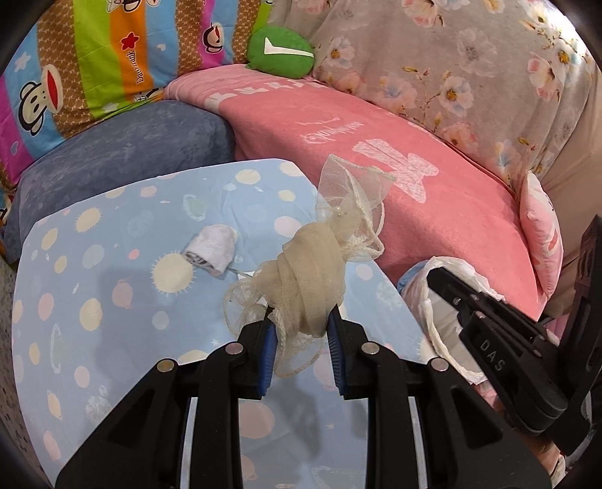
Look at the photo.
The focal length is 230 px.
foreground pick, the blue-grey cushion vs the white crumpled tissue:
The white crumpled tissue
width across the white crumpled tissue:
2.3 in
